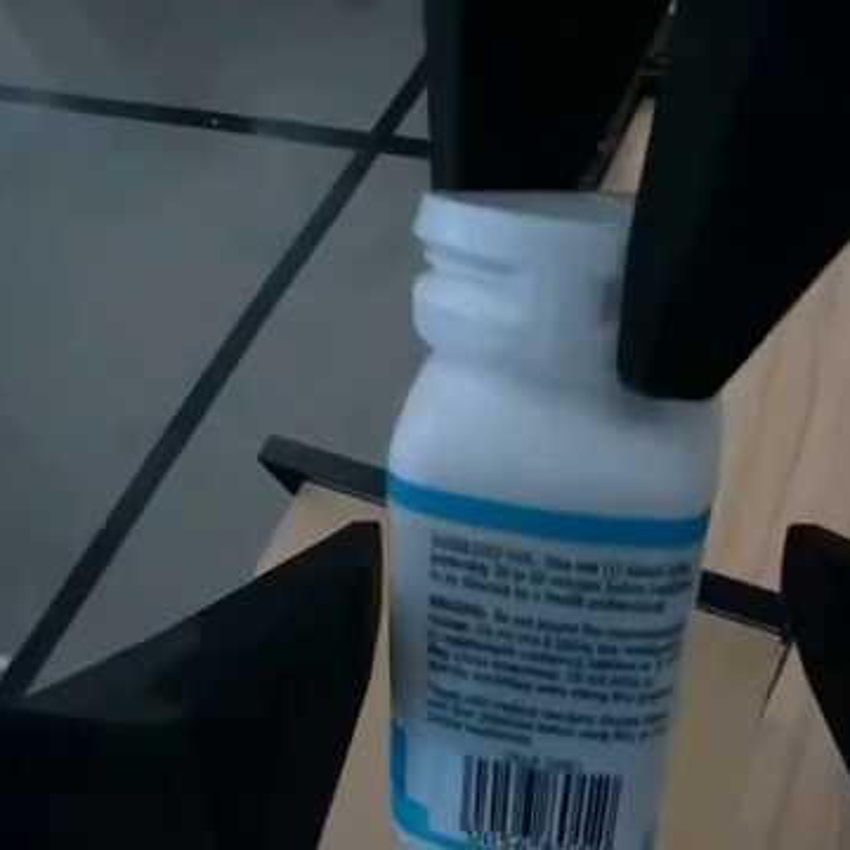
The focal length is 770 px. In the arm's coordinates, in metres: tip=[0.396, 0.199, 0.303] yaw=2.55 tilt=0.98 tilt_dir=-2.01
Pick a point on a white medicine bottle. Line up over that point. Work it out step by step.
White medicine bottle: at (534, 589)
Where the gripper would land: (597, 565)
Offset right in the picture ≈ -0.003 m
Offset up in the picture ≈ -0.015 m
Picture right, in the arm's axes = (cos(yaw), sin(yaw)) = (cos(2.55), sin(2.55)) = (-0.830, 0.558)
Picture up, in the arm's axes = (-sin(yaw), cos(yaw)) = (-0.558, -0.830)
Move = offset right × picture right + offset up × picture up = -0.003 × (-0.830, 0.558) + (-0.015) × (-0.558, -0.830) = (0.011, 0.011) m
Goal = tip + move = (0.396, 0.199) + (0.011, 0.011) = (0.407, 0.210) m
Distance to move = √(0.011² + 0.011²) = 0.016 m
Lined up to begin with (within 0.02 m)? 0.016 < 0.02, so yes
